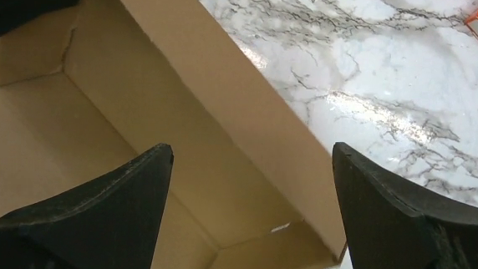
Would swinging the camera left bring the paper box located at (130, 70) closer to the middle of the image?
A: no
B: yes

B

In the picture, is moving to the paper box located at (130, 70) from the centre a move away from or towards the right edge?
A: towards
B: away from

B

